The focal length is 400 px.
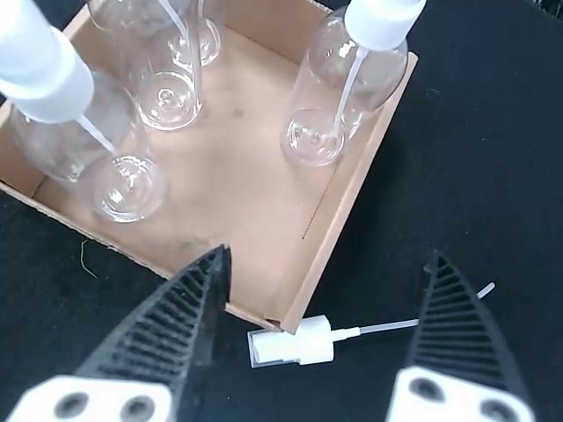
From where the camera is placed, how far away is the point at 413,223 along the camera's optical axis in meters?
0.234

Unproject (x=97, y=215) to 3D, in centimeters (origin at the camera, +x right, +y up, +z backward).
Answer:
(-9.5, -0.5, -21.3)

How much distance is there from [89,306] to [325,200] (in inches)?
5.24

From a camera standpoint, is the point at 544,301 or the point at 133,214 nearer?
the point at 133,214

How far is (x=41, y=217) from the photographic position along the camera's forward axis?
21.3 cm

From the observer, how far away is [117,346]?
86mm

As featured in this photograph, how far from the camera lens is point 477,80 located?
0.263 m

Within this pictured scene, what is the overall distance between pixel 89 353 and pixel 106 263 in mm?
45

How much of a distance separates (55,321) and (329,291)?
141 millimetres

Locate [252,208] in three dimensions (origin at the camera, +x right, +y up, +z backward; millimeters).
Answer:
(-14, -1, -223)

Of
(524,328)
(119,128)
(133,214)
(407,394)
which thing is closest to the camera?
(407,394)

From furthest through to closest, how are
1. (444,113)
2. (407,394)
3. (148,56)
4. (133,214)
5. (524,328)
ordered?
(444,113) > (524,328) > (133,214) > (148,56) > (407,394)

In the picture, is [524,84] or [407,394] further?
[524,84]

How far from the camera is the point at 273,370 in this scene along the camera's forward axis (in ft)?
0.674

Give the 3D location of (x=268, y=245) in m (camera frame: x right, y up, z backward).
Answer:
(-0.004, -0.022, -0.219)

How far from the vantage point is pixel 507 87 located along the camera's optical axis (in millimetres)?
264

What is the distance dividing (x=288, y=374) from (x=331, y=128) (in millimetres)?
126

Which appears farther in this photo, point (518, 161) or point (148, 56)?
point (518, 161)

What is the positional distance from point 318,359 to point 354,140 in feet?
0.374

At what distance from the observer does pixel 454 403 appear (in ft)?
0.236

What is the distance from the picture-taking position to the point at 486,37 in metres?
0.273

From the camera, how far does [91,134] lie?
127 millimetres

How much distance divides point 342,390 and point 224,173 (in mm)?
132
